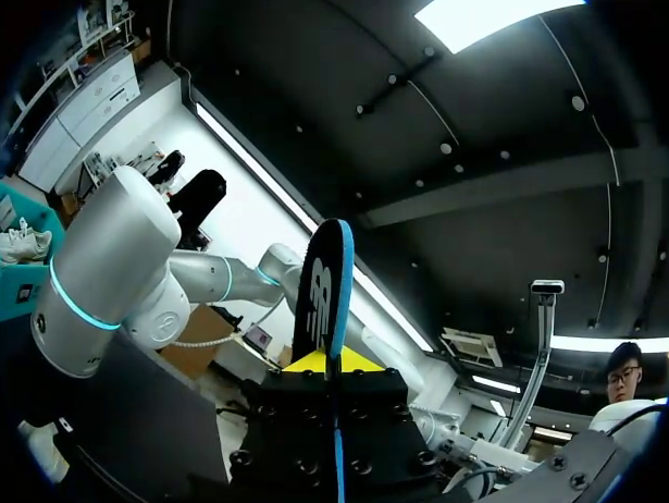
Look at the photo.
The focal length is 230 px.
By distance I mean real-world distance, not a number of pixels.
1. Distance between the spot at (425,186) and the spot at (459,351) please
Roughly 3.05 meters
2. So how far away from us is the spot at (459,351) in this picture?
Roughly 3.43 meters
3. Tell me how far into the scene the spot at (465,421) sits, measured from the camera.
Roughly 4.67 meters
